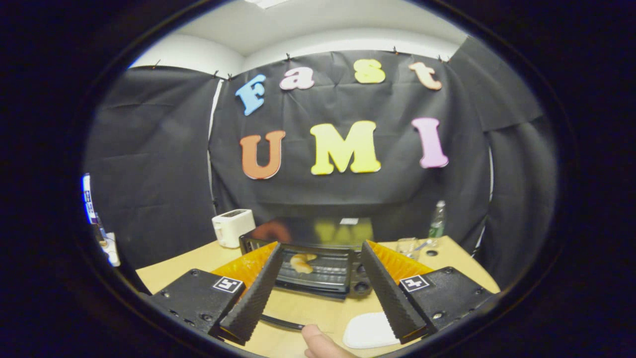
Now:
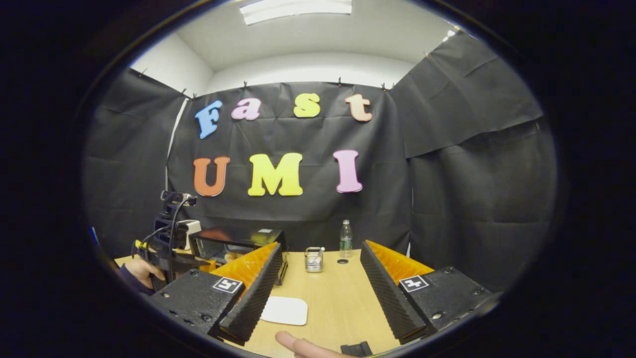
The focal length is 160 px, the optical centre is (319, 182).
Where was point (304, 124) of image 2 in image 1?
[371, 90]
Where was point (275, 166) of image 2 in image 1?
[344, 137]
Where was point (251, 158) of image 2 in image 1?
[312, 129]
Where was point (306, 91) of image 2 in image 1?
[363, 57]
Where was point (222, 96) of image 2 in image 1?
[264, 71]
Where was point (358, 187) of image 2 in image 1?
[444, 161]
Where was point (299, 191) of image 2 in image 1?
[376, 166]
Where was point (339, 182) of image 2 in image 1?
[422, 155]
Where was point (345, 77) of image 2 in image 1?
[399, 47]
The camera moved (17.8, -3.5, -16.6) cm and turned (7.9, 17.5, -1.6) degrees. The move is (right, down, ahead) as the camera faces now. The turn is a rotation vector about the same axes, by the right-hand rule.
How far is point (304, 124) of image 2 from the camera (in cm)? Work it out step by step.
Match in image 1: (371, 90)
Lens distortion: too large to triangulate
Estimated depth ≈ 107.9 cm
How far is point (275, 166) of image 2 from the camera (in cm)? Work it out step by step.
Match in image 1: (344, 137)
Lens distortion: too large to triangulate
Estimated depth ≈ 102.2 cm
